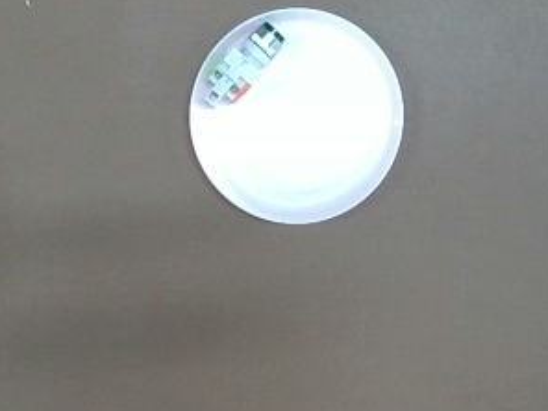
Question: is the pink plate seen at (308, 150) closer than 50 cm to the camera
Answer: nope

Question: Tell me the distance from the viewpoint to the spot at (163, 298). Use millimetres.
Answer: Looks like 663 mm.

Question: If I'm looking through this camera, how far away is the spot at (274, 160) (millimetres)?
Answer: 638 mm, roughly.

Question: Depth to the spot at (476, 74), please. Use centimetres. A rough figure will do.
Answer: I'd say 63 cm.

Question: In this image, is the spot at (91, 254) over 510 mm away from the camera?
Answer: yep

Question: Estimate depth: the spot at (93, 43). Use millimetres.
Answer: Roughly 636 mm from the viewpoint.

